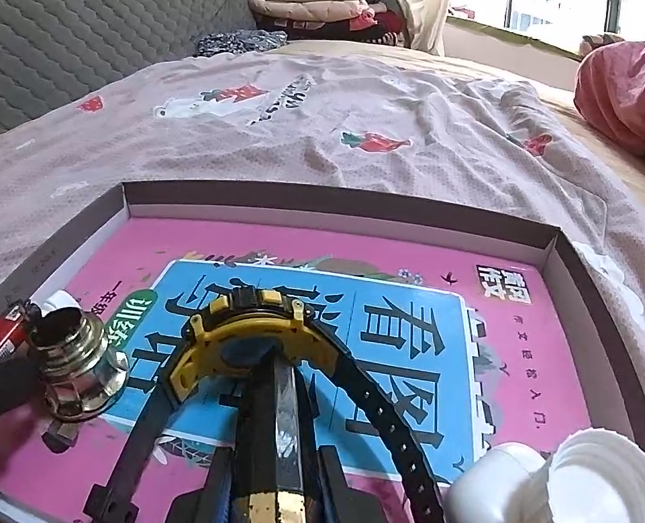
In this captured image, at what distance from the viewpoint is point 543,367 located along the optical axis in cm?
17.5

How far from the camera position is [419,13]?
2084 millimetres

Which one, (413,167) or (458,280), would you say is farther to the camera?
(413,167)

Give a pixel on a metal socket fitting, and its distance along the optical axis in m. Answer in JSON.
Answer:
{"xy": [77, 371], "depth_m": 0.134}

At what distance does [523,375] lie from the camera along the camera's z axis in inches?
6.74

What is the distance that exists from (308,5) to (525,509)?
190.7 cm

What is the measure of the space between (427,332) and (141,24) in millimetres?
1153

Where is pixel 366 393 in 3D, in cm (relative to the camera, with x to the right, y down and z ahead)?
(1.6, 4.5, 13.6)

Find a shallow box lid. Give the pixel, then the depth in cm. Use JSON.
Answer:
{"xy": [560, 243], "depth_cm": 23.2}

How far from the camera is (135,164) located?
37.3 cm

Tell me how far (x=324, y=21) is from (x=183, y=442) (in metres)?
1.860

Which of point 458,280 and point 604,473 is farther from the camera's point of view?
point 458,280

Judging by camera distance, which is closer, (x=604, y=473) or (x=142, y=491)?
(x=604, y=473)

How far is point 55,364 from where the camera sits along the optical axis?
0.129m

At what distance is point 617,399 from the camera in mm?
140

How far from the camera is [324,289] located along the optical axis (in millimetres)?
215

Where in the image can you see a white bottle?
[557, 508]

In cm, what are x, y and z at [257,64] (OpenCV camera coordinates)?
(-12.0, -41.4, 77.7)

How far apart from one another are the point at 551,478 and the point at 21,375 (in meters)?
0.177

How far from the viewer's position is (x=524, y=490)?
3.95 inches
